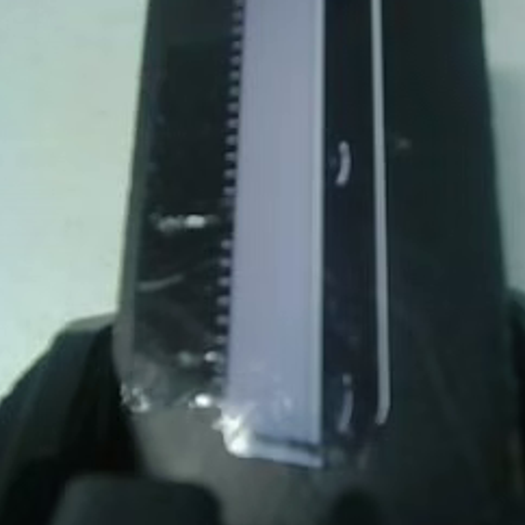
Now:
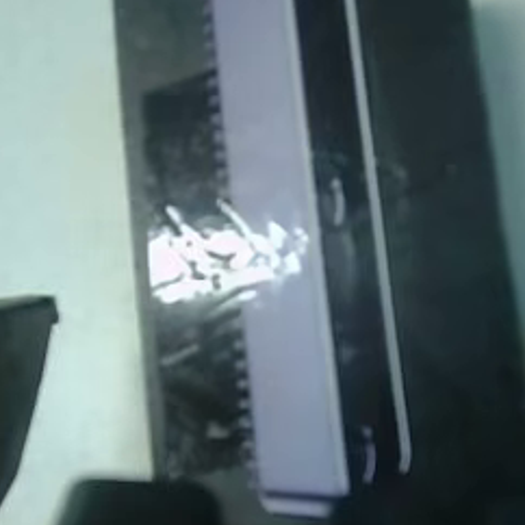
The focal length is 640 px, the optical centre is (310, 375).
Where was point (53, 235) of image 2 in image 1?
[49, 227]
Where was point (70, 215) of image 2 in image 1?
[68, 210]
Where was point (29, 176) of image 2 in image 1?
[26, 169]
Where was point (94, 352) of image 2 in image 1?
hidden
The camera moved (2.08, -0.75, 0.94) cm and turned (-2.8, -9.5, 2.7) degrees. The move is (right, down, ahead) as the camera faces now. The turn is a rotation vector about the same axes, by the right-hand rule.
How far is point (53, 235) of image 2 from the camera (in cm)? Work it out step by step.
In image 1: (49, 227)
Lens distortion: small
Without the rotation = (49, 227) rotated by (2.8, 9.5, -2.7) degrees = (157, 212)
Disparity in x = 157 - 53 = 104 px
Pixels from centre = 157 - 310 = -153 px
Depth = (focal length × move right - pixels from centre × move ahead) / disparity = (640 × 2.08 - (-153) × 0.94) / 104 = (1331.2 - (-143.82)) / 104 = 1475.02 / 104 = 14.2 cm
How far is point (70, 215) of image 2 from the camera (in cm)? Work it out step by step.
In image 1: (68, 210)
Lens distortion: small
Without the rotation = (68, 210) rotated by (2.8, 9.5, -2.7) degrees = (173, 194)
Disparity in x = 173 - 70 = 103 px
Pixels from centre = 173 - 310 = -137 px
Depth = (focal length × move right - pixels from centre × move ahead) / disparity = (640 × 2.08 - (-137) × 0.94) / 103 = (1331.2 - (-128.78)) / 103 = 1459.98 / 103 = 14.2 cm
